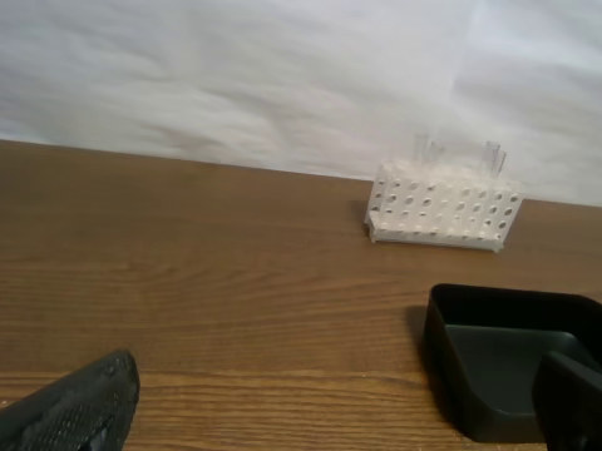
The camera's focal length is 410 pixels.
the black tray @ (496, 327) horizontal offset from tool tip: Right by 149 mm.
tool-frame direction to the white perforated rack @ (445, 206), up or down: Down.
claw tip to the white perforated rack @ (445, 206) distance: 423 mm.
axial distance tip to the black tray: 260 mm.
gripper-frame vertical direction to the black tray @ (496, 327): Down.
